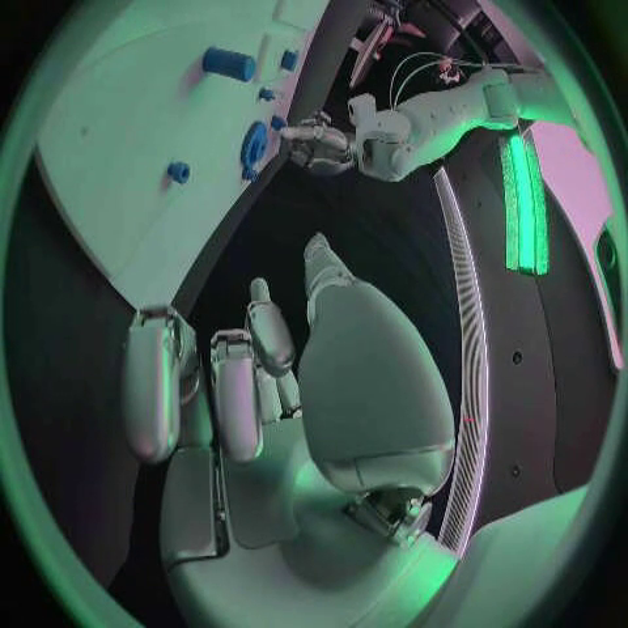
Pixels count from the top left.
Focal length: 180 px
Where along the depth axis is pixel (185, 288), counting from the camera (inches)? Roughly is fine.
=> Its depth is about 10 inches.
how much deeper in the frame is pixel (445, 271) than pixel (191, 219)
Use inches. Roughly is fine.
=> Estimated 40 inches.
how far pixel (410, 237) from pixel (445, 271)
Use inches. Roughly is fine.
=> It comes to 18 inches.
